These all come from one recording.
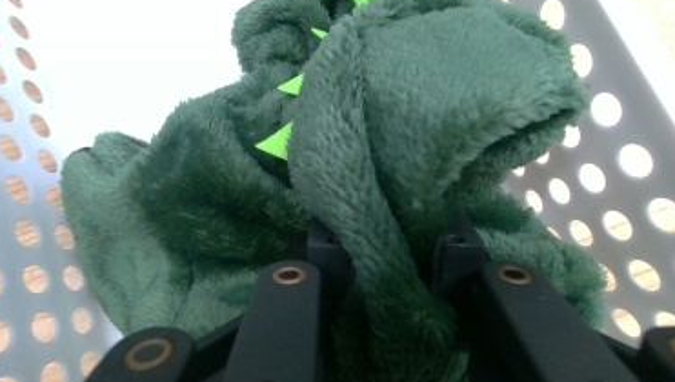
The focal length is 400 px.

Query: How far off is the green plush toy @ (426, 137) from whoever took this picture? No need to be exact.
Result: Estimated at 76 millimeters.
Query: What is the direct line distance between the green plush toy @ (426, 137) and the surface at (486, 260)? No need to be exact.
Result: Best guess: 27 millimeters.
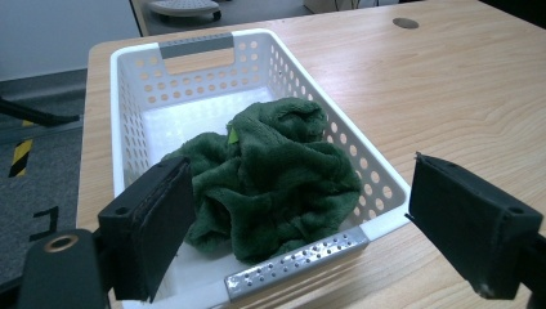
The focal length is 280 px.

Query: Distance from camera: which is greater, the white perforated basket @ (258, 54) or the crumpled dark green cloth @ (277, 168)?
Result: The white perforated basket, it's more distant.
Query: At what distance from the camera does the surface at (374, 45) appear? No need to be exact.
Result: Depth: 462 millimeters.
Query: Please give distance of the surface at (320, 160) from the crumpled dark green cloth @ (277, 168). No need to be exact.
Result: I get 31 millimeters.
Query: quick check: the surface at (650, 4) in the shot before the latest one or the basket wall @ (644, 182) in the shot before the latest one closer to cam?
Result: The closer one is the basket wall @ (644, 182) in the shot before the latest one.
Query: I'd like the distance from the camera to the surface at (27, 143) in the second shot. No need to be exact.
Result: Close to 1084 millimeters.
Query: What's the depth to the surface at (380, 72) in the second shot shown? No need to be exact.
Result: About 409 millimeters.
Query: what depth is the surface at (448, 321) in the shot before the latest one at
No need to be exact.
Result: 78 millimeters or so.
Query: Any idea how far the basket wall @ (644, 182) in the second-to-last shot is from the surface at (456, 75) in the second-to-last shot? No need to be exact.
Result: approx 56 millimeters
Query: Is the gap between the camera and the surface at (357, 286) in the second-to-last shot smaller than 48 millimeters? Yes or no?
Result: no
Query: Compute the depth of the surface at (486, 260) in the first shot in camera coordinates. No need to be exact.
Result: Looks like 78 millimeters.
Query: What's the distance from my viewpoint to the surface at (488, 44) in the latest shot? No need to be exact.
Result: Close to 484 millimeters.
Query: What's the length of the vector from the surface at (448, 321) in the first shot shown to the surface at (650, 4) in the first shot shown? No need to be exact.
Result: About 188 millimeters, straight-line.
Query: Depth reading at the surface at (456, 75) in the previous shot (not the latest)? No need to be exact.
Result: 78 millimeters.
